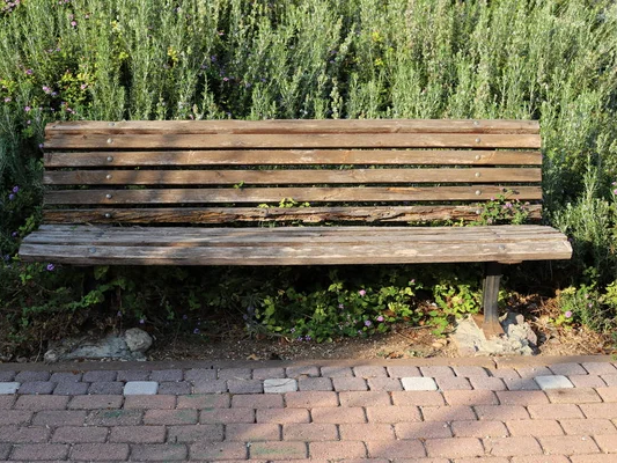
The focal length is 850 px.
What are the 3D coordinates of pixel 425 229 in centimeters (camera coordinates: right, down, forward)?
(61, -1, 443)

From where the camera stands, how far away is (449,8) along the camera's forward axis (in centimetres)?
661

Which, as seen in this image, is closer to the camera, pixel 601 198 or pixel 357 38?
pixel 601 198

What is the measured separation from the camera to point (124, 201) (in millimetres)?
4398

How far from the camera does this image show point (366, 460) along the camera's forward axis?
3226 mm

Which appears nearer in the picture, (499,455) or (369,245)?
(499,455)

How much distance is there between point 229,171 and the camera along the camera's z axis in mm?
4487

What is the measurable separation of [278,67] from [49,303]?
7.80ft

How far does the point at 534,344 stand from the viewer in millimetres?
4347

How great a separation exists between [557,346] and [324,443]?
1.63 metres

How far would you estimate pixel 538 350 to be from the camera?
4.34 meters

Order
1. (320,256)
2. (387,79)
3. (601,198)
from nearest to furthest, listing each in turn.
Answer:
(320,256), (601,198), (387,79)

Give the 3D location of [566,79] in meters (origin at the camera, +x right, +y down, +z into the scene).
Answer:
(1.87, -1.10, 6.18)

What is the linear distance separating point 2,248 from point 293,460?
2.41m

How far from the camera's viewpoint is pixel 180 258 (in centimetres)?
386

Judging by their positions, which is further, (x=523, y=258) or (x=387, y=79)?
(x=387, y=79)

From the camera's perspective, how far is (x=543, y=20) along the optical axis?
6.36 m

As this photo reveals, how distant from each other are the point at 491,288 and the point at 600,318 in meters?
0.67

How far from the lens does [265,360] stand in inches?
160

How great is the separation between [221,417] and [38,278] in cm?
135

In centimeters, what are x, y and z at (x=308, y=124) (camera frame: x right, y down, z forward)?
(0, -57, 454)

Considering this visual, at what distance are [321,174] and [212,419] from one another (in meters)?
1.58

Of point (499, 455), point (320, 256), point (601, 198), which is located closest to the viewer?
point (499, 455)
